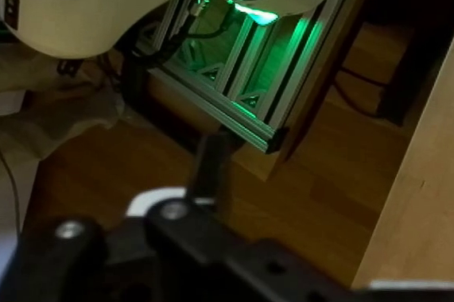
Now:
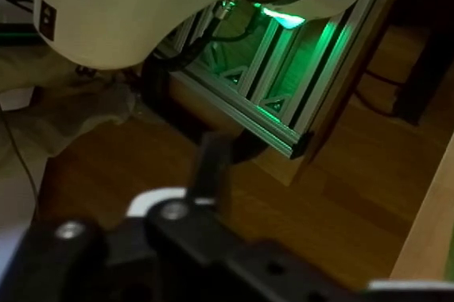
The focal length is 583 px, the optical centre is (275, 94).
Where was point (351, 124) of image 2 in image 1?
[336, 125]
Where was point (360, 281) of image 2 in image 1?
[350, 279]
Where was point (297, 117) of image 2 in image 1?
[272, 112]
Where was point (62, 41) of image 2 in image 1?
[26, 30]
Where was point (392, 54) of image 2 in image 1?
[373, 54]
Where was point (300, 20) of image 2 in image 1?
[273, 16]
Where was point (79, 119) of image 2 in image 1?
[66, 122]
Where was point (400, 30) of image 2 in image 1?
[378, 29]
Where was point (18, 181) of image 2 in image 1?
[3, 185]
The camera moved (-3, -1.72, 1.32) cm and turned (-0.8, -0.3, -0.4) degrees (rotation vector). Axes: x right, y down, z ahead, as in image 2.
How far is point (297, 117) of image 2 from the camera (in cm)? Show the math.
In image 1: (272, 112)
Lens distortion: small
With the camera's turn undone = (272, 112) rotated by (0.8, 0.3, 0.4) degrees = (275, 104)
Disparity in x = 275 − 297 = -22 px
Pixels from centre = 275 − 275 = 0 px
Depth = (focal length × move right − pixels from centre × move ahead) ÷ disparity = (583 × (-3) − 0 × 1.32) ÷ (-22) = (-1749 − 0) ÷ (-22) = -1749 ÷ (-22) = 79.5 cm
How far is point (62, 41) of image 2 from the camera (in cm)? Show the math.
In image 1: (26, 30)
Lens distortion: small
With the camera's turn undone = (26, 30) rotated by (0.8, 0.3, 0.4) degrees = (30, 20)
Disparity in x = 30 − 62 = -32 px
Pixels from centre = 30 − 275 = -245 px
Depth = (focal length × move right − pixels from centre × move ahead) ÷ disparity = (583 × (-3) − (-245) × 1.32) ÷ (-32) = (-1749 − (-323.4)) ÷ (-32) = -1425.6 ÷ (-32) = 44.5 cm
